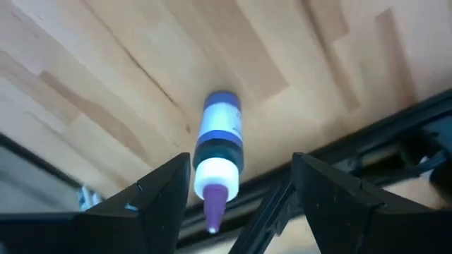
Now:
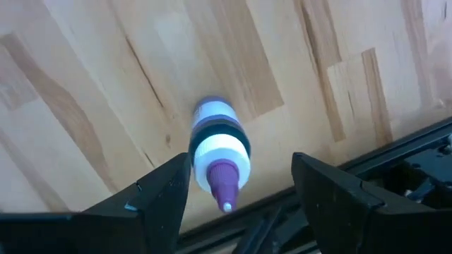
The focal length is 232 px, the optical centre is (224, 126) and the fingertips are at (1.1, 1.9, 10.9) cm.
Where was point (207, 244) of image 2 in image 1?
[233, 205]
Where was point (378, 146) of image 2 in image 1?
[399, 109]
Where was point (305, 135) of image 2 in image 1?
[315, 109]
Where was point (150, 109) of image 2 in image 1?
[167, 109]
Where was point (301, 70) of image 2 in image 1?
[303, 49]
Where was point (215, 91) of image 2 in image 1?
[219, 85]
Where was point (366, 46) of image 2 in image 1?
[380, 8]
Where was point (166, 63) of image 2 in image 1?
[169, 68]
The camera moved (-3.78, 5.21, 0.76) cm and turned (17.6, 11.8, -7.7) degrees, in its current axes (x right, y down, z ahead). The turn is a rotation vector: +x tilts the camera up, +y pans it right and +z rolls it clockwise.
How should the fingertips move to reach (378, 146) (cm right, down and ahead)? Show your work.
In image 1: (399, 109)
Lens distortion: small
Corrected for the turn = (399, 109) rotated by (-17.6, -11.8, 7.7) degrees = (334, 198)
Shift in y = 198 - 146 = 52 px
Pixels from centre = 198 - 126 = 72 px
Depth = (focal length × move down - pixels from centre × move ahead) / shift = (232 × 5.21 - 72 × 0.76) / 52 = (1208.72 - 54.72) / 52 = 1154 / 52 = 22.2 cm
Right of the camera ≈ 14.9 cm
Down from the camera ≈ 1.9 cm
From the fingertips = (right, down, depth) - fingertips = (14.9, 1.9, 22.2) - (1.1, 1.9, 10.9) = (13.8, 0.0, 11.3) cm
Between the fingers? no
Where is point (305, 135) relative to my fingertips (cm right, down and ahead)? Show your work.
In image 1: (315, 109)
Lens distortion: small
Corrected for the turn = (315, 109) rotated by (-17.6, -11.8, 7.7) degrees = (262, 189)
Shift in y = 189 - 135 = 54 px
Pixels from centre = 189 - 126 = 63 px
Depth = (focal length × move down - pixels from centre × move ahead) / shift = (232 × 5.21 - 63 × 0.76) / 54 = (1208.72 - 47.88) / 54 = 1160.84 / 54 = 21.5 cm
Right of the camera = (x - centre x) × depth / focal length = (305 - 224) × 21.5 / 232 = 7.5 cm
Down from the camera = (y - centre y) × depth / focal length = (135 - 126) × 21.5 / 232 = 0.8 cm
From the fingertips = (right, down, depth) - fingertips = (7.5, 0.8, 21.5) - (1.1, 1.9, 10.9) = (6.4, -1.1, 10.6) cm
Between the fingers? no
